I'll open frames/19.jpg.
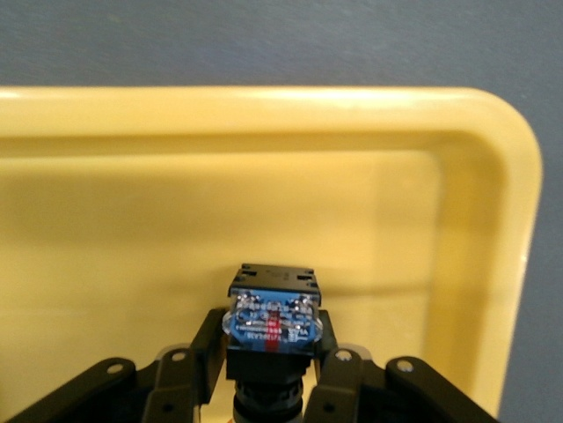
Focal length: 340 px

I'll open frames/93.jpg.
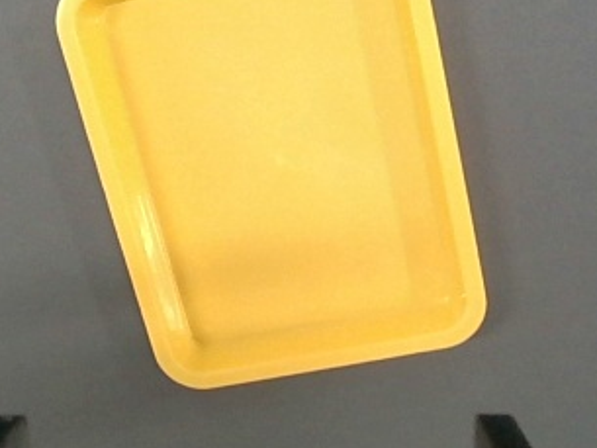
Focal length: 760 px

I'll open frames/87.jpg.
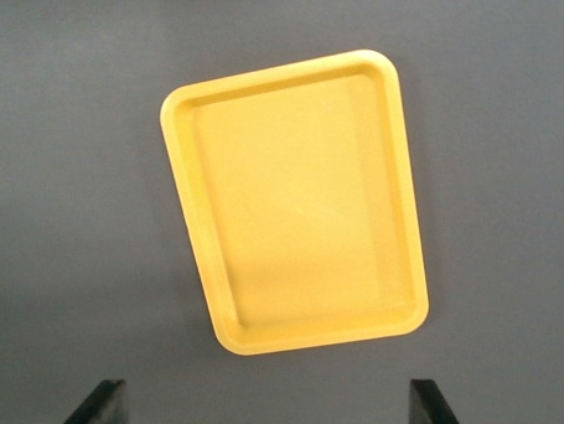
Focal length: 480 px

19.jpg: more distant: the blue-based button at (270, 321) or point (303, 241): point (303, 241)
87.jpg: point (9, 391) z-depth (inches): 27
